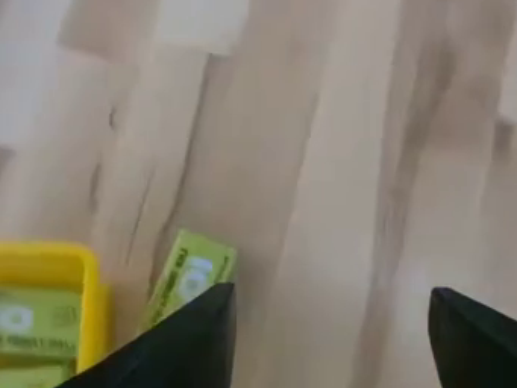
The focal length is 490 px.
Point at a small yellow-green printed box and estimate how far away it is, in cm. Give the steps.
Location: (23, 325)
Edge pixels: (22, 354), (27, 288)
Span in pixels = √((27 − 22)² + (354 − 288)²) = 66 px
True span ≈ 3.0 cm
Depth = focal length × true span / span in pixels = 490 × 3.0 / 66 = 22.3 cm
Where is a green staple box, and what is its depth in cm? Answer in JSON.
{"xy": [9, 385], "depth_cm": 22.2}
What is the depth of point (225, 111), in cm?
25.8
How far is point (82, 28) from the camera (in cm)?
26.4
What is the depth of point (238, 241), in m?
0.248
